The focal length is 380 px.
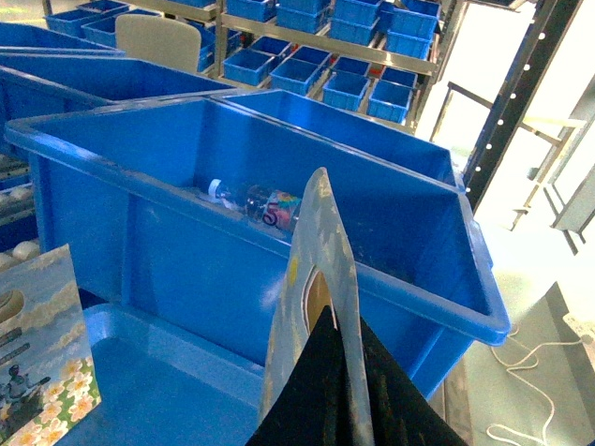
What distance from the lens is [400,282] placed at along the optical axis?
0.958 ft

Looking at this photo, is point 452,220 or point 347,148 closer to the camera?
point 452,220

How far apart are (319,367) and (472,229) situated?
16.93 inches

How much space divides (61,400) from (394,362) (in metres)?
0.32

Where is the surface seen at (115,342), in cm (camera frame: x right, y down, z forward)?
(-18.7, 12.3, 38.6)

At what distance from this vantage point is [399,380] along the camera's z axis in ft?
0.23

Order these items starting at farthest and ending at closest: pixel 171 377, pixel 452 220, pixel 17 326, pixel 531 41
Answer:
1. pixel 531 41
2. pixel 452 220
3. pixel 171 377
4. pixel 17 326

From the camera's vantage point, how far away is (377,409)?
0.213 feet

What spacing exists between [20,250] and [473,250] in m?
0.55

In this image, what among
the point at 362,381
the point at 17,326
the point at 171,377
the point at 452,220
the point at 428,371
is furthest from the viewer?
the point at 452,220

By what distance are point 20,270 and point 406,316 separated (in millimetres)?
273

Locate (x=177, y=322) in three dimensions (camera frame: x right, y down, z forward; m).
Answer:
(-0.123, 0.102, 0.384)

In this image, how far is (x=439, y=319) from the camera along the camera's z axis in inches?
10.97

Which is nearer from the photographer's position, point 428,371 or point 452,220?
point 428,371

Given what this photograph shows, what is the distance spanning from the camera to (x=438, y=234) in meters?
0.55

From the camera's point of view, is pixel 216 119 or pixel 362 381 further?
pixel 216 119

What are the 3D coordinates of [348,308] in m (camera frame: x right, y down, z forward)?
(0.011, 0.019, 0.084)

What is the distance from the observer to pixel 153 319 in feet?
1.27

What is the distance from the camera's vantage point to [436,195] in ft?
1.92

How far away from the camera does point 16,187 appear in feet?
2.07

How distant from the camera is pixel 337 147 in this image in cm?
61.7

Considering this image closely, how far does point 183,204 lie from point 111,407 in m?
0.19

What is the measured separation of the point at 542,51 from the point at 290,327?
27.62 inches
